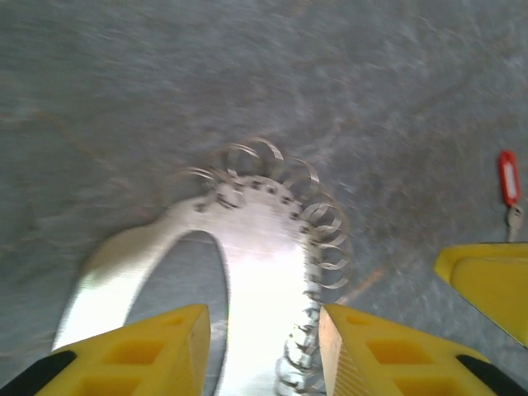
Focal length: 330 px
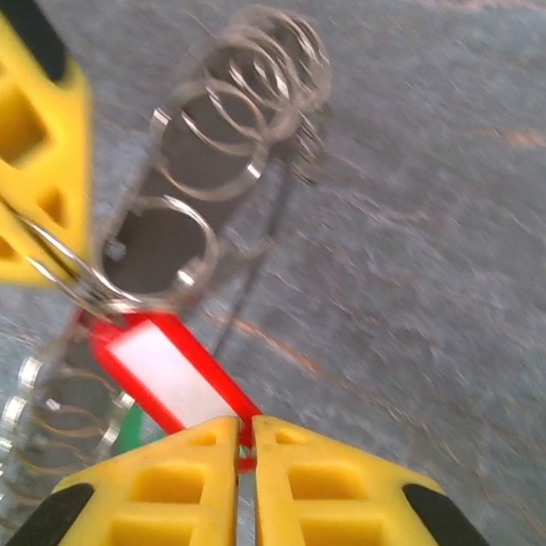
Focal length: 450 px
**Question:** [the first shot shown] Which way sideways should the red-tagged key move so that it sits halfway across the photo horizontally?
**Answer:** Left

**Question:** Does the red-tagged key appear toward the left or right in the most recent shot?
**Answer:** Left

